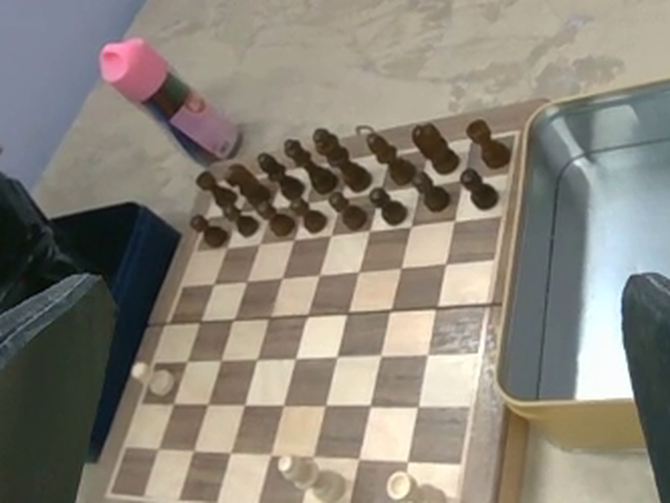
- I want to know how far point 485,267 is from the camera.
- 49.2 centimeters
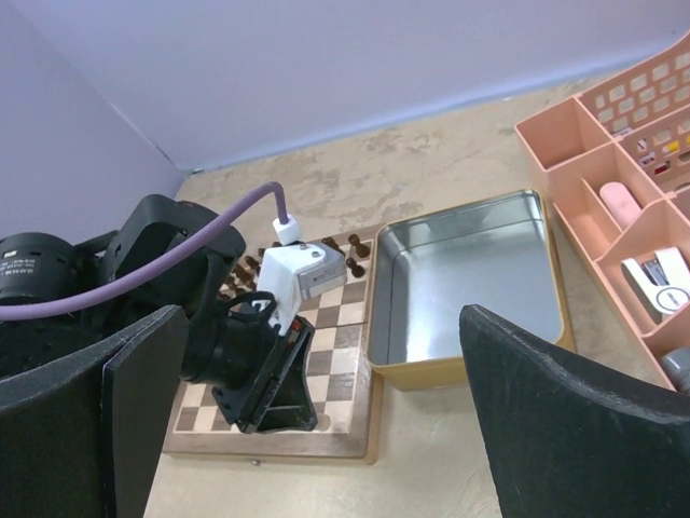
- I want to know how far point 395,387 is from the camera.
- 47.9 centimeters
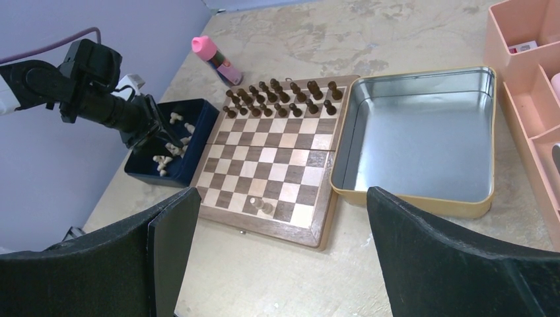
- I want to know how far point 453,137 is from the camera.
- 38.0 centimeters
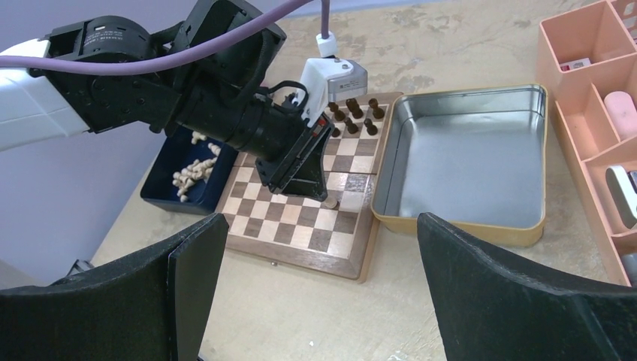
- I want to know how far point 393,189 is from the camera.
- 44.8 centimeters
